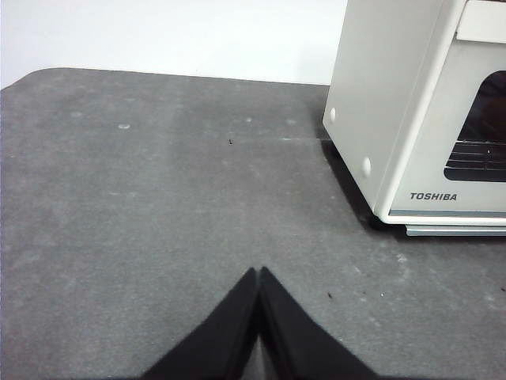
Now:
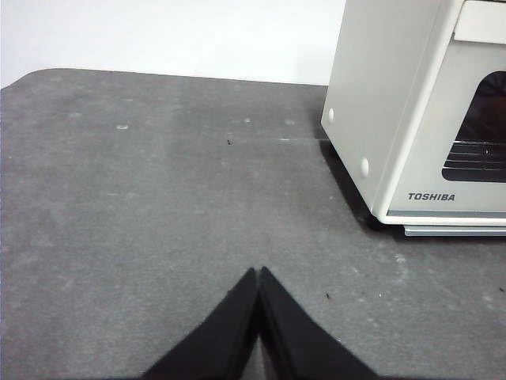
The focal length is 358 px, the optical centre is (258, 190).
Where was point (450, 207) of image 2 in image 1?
[452, 207]
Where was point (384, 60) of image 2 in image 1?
[386, 60]
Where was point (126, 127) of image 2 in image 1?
[128, 126]
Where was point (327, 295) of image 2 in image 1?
[329, 295]
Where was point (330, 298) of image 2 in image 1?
[332, 297]
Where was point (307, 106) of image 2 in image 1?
[308, 106]
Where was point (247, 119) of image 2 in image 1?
[249, 119]
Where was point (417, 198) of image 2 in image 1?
[419, 197]
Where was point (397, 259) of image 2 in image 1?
[398, 258]
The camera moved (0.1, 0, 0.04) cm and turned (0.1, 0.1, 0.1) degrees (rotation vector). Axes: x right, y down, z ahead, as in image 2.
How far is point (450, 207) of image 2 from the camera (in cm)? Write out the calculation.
Match in image 1: (452, 207)
Lens distortion: small
Without the rotation = (452, 207) rotated by (-0.1, -0.1, -0.1) degrees = (451, 207)
Parallax in x = 451 - 450 = 1 px, too small to triangulate
Depth: about 31.2 cm
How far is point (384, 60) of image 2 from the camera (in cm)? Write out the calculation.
Match in image 1: (386, 60)
Lens distortion: small
Without the rotation = (386, 60) rotated by (-0.1, -0.1, -0.1) degrees = (385, 61)
Parallax in x = 385 - 384 = 1 px, too small to triangulate
Depth: about 30.0 cm
